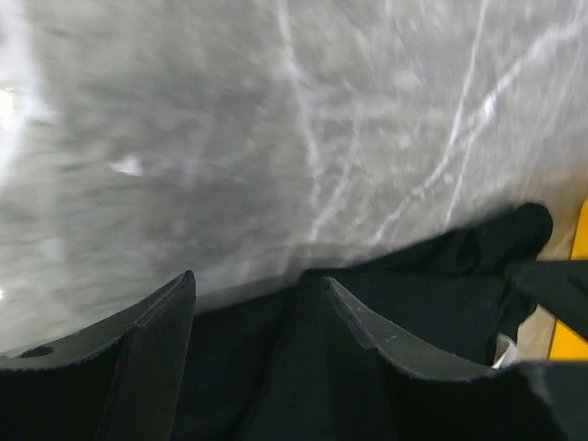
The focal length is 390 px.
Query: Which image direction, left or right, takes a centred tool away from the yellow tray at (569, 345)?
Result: Left.
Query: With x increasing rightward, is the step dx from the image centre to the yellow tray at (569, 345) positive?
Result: Yes.
